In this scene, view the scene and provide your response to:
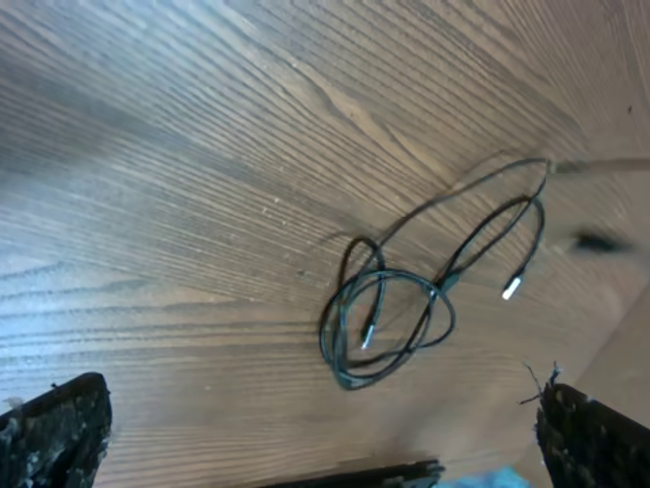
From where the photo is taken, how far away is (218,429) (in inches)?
14.87

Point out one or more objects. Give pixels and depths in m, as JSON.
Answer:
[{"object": "silvery plug", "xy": [512, 288], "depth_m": 0.558}]

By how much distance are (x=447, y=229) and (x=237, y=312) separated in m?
0.218

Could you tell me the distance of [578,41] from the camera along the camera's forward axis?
405mm

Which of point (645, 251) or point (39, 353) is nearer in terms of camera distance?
point (39, 353)

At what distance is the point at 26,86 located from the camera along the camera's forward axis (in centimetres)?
20.1

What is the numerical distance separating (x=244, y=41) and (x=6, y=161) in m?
0.134

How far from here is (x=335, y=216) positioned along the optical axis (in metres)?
0.338

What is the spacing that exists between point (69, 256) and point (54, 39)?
112 millimetres

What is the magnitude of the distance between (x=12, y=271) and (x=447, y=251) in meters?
0.357

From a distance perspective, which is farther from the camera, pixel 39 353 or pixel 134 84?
pixel 39 353

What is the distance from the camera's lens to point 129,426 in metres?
0.324

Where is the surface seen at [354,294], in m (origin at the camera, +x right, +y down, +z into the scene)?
(0.026, 0.045, 0.394)

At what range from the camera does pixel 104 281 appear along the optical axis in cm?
26.3

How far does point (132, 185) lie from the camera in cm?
24.6

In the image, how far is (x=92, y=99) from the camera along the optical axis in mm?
217

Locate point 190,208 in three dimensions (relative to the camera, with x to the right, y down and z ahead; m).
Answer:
(-0.083, -0.022, 0.272)

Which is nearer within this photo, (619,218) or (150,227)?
(150,227)
